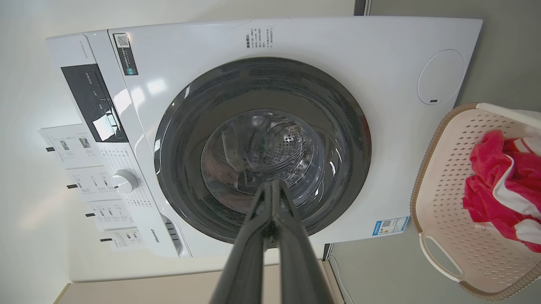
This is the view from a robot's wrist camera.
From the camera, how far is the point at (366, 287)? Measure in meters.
around 1.160 m
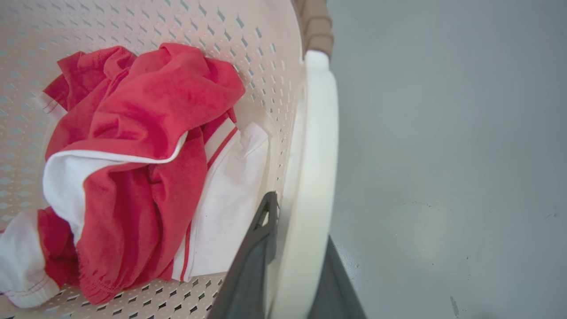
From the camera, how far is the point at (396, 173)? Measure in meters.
around 0.309 m
